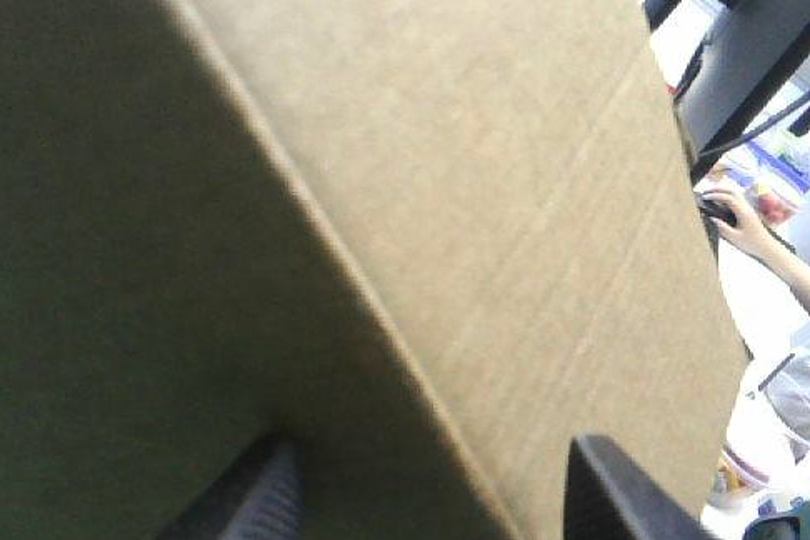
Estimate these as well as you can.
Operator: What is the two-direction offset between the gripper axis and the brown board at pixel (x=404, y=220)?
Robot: left by 0.5 cm / up by 3.9 cm
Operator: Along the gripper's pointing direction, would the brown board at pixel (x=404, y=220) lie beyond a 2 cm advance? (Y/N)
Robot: N
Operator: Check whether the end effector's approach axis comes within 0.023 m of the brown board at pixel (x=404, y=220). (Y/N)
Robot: N
